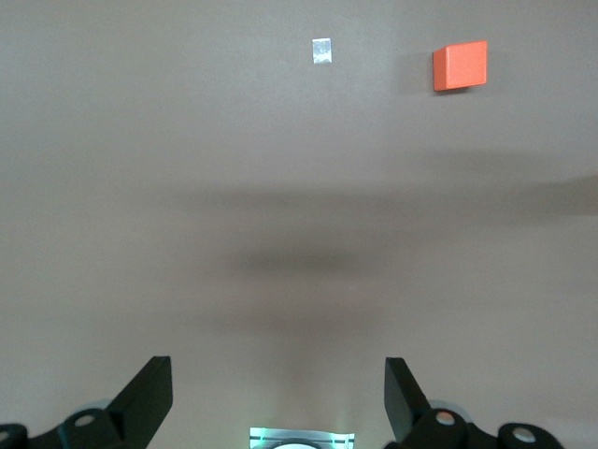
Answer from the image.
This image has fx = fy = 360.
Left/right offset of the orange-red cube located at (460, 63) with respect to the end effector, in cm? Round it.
right: 20 centimeters
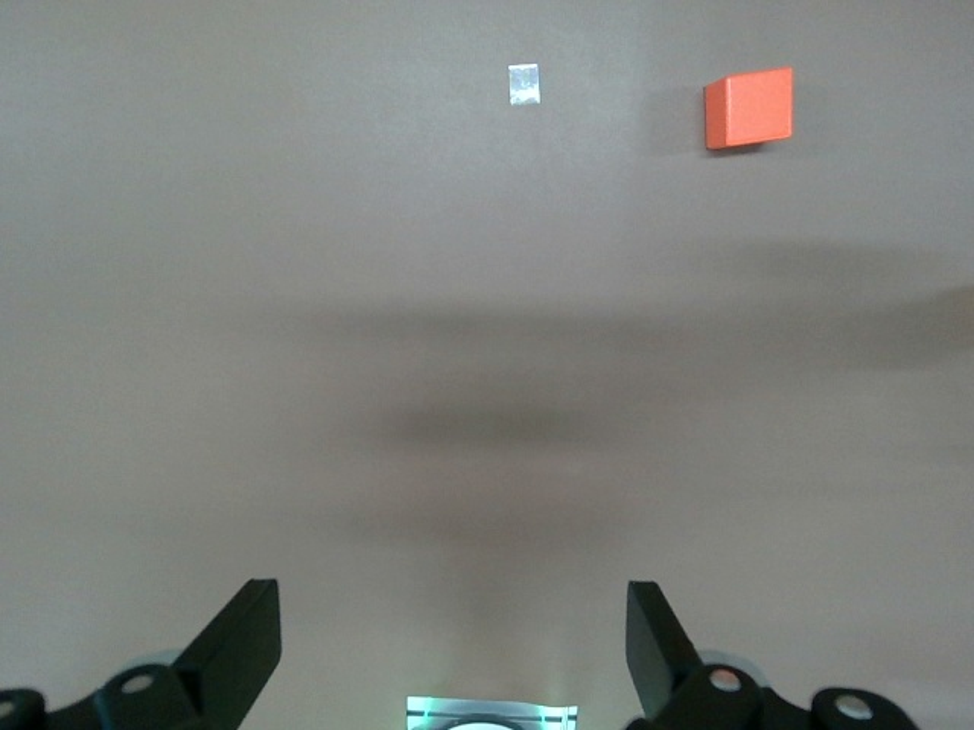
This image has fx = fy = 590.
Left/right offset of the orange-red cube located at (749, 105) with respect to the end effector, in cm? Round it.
right: 20 centimeters
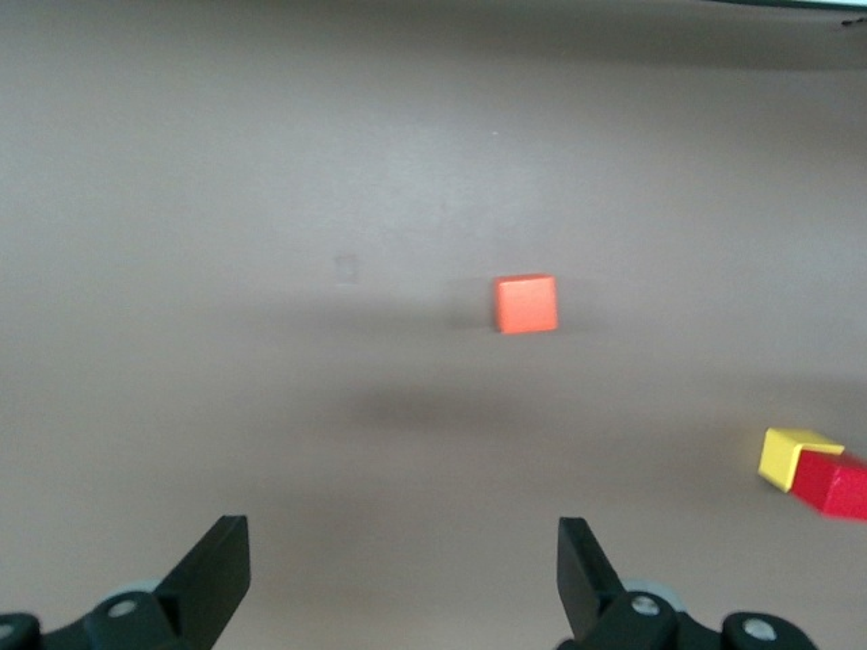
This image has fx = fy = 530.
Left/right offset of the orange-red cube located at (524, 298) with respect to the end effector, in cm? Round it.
right: 9 centimeters
